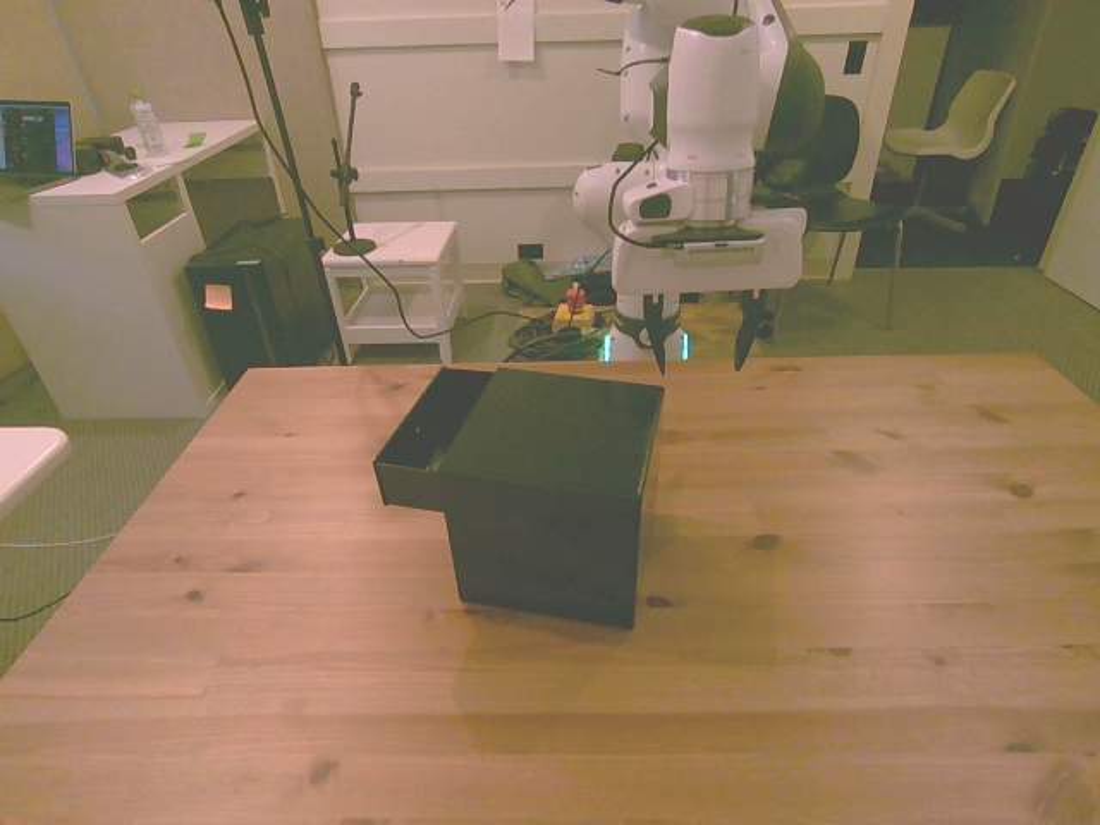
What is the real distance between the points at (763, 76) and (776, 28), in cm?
9.5
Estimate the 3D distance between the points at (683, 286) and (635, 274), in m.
0.052
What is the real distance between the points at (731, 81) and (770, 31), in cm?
18.8
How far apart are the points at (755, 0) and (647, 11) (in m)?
0.142
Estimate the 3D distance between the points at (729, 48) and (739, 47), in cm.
1.0
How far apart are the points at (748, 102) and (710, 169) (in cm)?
6.4
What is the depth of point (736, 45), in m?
0.584
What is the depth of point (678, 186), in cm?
64.7
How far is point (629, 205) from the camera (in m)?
0.659
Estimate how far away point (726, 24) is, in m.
0.585
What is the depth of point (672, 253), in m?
0.689
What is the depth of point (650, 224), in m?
0.659
